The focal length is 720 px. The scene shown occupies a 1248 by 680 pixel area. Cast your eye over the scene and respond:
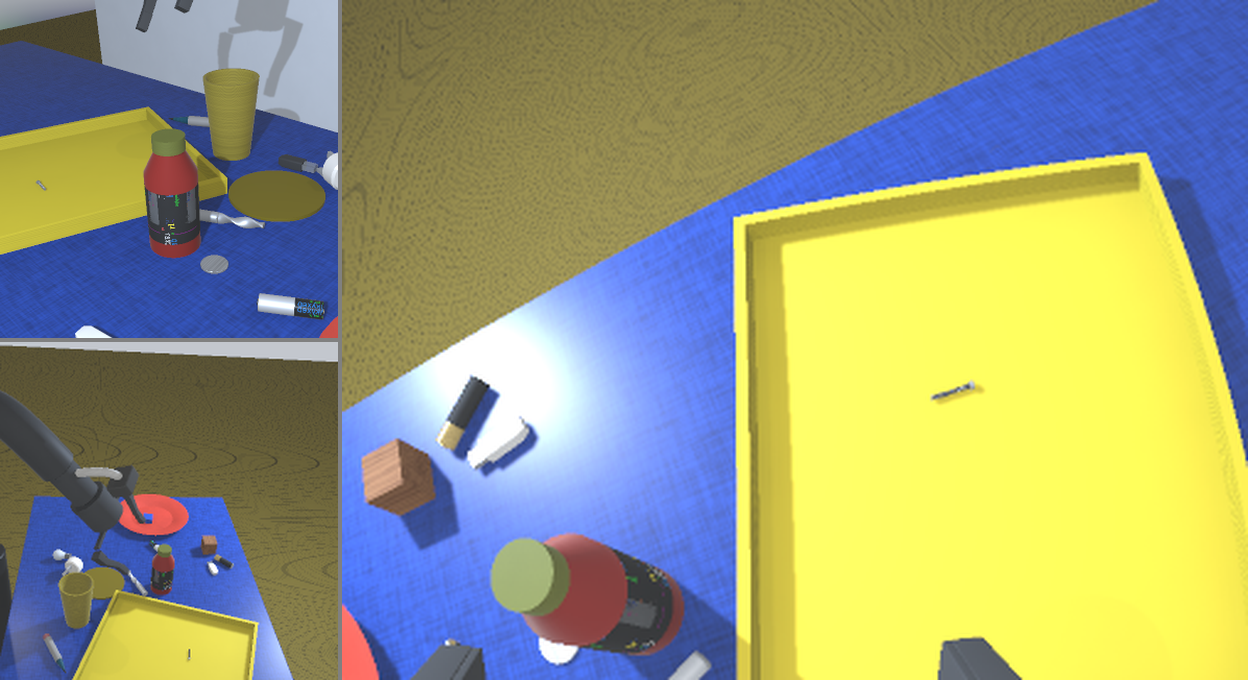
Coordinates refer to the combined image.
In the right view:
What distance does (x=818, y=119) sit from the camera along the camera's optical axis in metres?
1.472

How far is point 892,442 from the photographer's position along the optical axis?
0.361m

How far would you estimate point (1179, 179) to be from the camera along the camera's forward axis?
393 mm

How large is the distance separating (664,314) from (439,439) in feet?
0.547

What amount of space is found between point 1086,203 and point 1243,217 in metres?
0.102

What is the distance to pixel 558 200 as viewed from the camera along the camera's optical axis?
5.102 feet

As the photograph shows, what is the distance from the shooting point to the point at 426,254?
1597mm

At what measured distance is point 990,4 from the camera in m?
1.526

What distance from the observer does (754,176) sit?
1441mm

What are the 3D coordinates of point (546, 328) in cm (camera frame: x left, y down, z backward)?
(16.2, -0.8, -45.1)

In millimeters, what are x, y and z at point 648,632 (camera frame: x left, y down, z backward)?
(67, 137, -312)

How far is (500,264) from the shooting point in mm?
1510

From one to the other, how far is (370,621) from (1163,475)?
1.560 ft
